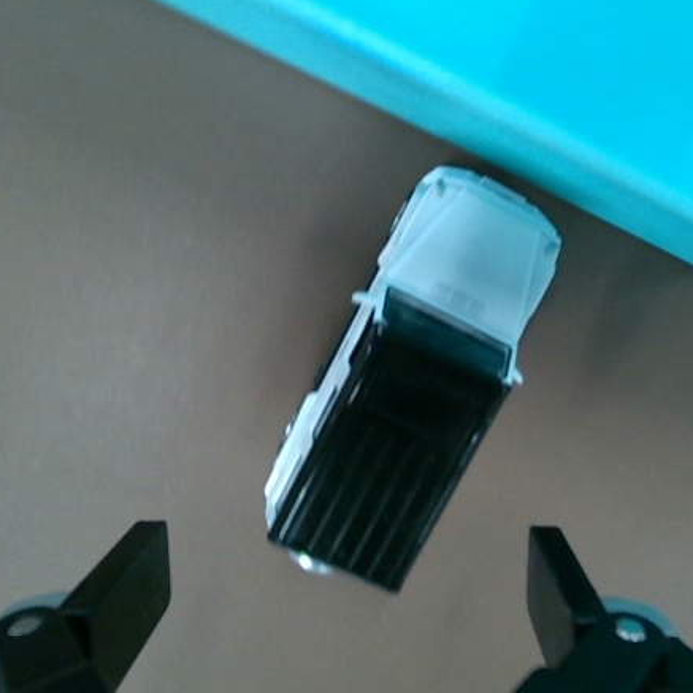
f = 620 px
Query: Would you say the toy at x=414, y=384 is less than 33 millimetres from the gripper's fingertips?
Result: no
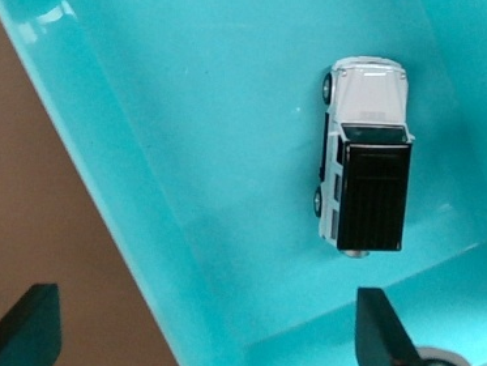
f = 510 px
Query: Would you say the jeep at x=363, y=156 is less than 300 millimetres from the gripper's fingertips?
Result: yes
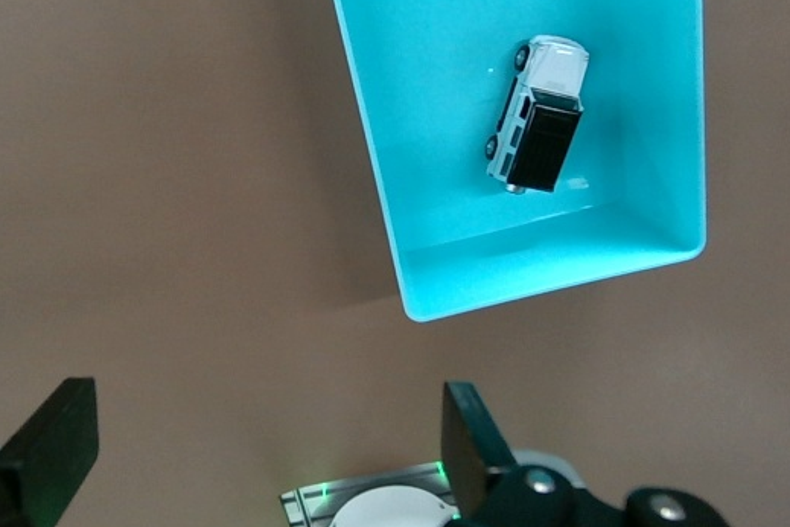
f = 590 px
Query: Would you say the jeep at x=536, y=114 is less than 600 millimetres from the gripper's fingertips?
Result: yes
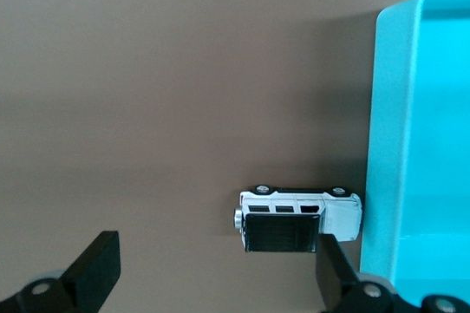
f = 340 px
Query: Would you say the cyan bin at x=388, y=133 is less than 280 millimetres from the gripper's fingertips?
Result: yes
